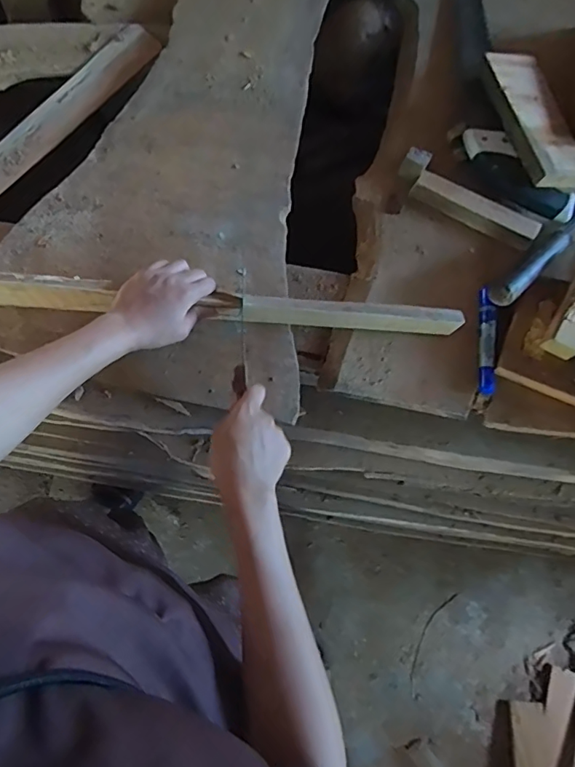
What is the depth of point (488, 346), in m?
0.597
